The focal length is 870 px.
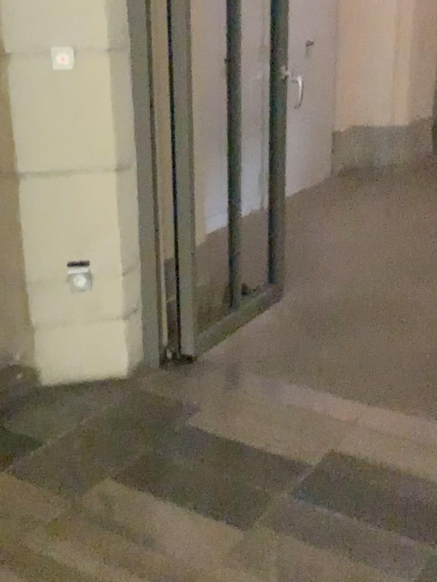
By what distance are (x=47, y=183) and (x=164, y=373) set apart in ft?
2.91

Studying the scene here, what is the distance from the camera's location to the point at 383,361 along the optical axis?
3.48m

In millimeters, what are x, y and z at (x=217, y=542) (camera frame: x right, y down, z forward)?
(-3, 691, 2383)

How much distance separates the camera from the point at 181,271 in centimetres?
361

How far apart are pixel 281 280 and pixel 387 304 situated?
0.57m

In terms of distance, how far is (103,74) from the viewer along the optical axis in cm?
296

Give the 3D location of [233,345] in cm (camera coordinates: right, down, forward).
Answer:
(6, 23, 365)

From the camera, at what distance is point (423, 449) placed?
2821mm

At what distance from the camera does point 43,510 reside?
253 centimetres

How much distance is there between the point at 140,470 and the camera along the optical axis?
2735 mm

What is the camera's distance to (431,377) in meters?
3.34

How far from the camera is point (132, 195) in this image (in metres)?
3.15

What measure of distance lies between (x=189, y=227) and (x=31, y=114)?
0.96 meters

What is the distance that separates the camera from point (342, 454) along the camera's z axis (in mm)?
2812

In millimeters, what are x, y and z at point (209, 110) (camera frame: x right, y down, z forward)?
(-42, -817, 3929)
